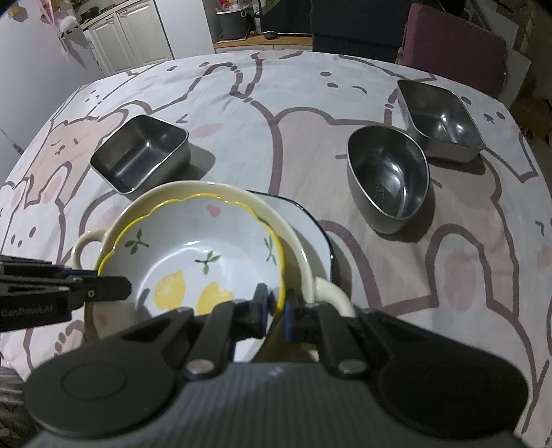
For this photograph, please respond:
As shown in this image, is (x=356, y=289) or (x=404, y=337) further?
(x=356, y=289)

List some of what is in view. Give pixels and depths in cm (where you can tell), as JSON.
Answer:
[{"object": "cartoon bear tablecloth", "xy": [310, 114], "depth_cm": 32.3}, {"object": "wooden counter", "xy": [262, 41], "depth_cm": 158.3}, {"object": "maroon padded chair", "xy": [455, 41]}, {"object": "grey bucket", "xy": [233, 24], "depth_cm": 149.5}]

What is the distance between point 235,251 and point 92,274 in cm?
10.9

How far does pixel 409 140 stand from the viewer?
9.09 inches

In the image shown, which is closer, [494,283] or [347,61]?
[494,283]

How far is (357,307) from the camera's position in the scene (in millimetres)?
200

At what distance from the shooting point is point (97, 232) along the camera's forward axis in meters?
0.169

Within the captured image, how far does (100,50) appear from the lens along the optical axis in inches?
65.28

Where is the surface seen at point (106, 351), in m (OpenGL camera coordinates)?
(-0.046, -0.032, -0.053)

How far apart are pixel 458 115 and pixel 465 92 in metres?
0.176

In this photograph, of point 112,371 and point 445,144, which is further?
point 445,144

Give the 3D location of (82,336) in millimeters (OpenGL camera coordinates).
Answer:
(-210, -111, -204)

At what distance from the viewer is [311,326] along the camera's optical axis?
3.48 inches

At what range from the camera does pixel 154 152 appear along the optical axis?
1.047 ft

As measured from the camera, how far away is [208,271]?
0.177 meters

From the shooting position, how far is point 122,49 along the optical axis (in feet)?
5.563

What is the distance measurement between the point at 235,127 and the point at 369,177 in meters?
0.187

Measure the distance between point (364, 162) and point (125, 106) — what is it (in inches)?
18.23
